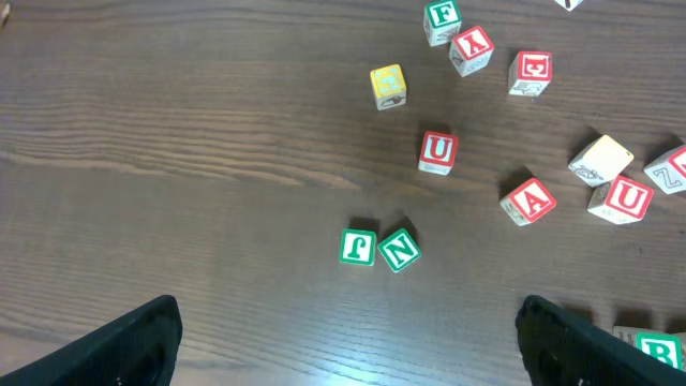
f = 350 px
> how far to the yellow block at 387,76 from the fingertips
0.29 metres.
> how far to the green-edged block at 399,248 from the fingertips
0.22 metres.
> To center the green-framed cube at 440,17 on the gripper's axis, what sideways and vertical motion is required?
0.10 metres right / 0.08 metres up.
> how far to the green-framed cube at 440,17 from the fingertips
0.34 metres.
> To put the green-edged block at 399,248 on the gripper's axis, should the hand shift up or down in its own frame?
Down.
